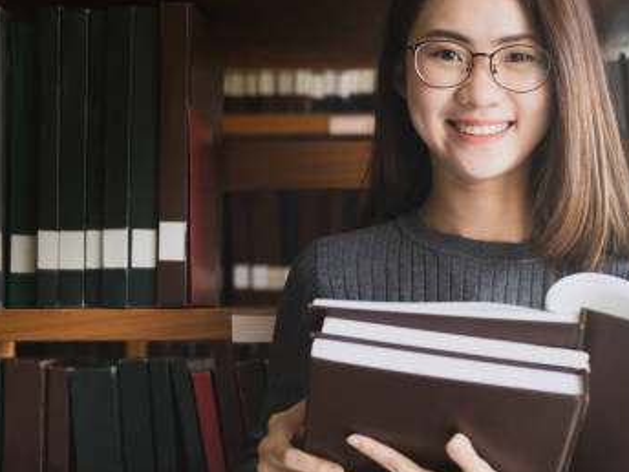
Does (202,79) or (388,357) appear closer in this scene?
(388,357)

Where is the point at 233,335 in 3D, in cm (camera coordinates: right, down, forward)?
(-12, 14, 107)

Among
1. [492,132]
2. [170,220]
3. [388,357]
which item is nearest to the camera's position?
[388,357]

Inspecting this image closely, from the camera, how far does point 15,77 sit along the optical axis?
1135 millimetres

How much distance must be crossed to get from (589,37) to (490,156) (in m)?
0.19

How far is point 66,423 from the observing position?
111 cm

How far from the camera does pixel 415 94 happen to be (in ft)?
3.00

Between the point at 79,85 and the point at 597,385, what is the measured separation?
2.73 feet

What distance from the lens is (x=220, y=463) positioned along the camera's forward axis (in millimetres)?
1114

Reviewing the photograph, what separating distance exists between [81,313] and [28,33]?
0.42 m

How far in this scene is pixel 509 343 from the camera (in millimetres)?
605

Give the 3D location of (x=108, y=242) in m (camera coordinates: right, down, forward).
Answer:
(-0.30, 0.01, 1.09)

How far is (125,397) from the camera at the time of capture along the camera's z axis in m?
1.12

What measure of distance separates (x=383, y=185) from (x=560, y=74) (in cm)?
30

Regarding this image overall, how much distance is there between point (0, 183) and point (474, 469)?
0.81m

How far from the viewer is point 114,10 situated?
111cm

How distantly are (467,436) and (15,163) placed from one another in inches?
31.6

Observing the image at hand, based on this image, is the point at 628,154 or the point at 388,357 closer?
the point at 388,357

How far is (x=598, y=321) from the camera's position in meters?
0.62

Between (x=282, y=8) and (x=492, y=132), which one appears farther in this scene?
(x=282, y=8)

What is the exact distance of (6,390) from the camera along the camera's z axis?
3.67ft

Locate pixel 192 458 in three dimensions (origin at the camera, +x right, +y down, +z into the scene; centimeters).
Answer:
(-18, 33, 111)

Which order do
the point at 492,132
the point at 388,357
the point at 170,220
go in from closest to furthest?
the point at 388,357
the point at 492,132
the point at 170,220
